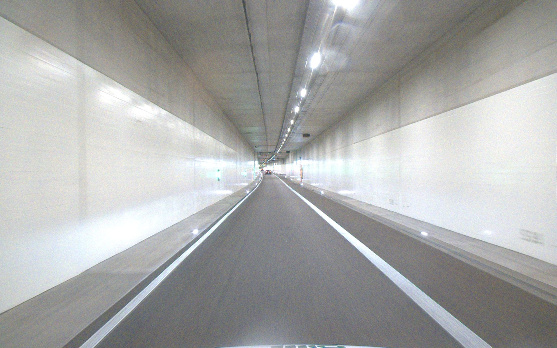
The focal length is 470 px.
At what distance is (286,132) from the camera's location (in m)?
42.8

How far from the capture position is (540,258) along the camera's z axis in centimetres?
821

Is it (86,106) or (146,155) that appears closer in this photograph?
(86,106)

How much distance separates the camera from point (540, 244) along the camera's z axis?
8222 millimetres

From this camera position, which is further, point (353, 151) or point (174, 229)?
point (353, 151)

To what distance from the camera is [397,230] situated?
12.9 metres

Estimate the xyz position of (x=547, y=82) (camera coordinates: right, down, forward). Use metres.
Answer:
(4.49, -1.43, 7.95)

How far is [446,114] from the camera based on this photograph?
498 inches

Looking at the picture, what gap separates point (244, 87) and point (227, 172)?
9.88 metres

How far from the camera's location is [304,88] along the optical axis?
2048 cm

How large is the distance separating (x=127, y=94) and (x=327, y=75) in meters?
9.57

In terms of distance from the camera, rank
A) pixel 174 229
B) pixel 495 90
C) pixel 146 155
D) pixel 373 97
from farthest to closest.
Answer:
1. pixel 373 97
2. pixel 174 229
3. pixel 146 155
4. pixel 495 90

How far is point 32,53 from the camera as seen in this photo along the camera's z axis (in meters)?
5.55

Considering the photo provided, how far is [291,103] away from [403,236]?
43.2ft

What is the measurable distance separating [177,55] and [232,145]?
63.6ft

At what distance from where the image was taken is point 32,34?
557cm

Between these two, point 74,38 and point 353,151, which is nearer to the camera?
point 74,38

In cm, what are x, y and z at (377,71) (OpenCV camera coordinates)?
(340, -343, 1689)

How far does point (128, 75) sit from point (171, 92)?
12.8 ft

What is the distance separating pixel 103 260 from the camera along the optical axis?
771 cm

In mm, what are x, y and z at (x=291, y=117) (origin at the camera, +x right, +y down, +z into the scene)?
(572, -3376, 30564)

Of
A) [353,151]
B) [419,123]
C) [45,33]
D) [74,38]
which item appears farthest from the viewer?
[353,151]

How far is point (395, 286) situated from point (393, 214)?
1093 cm
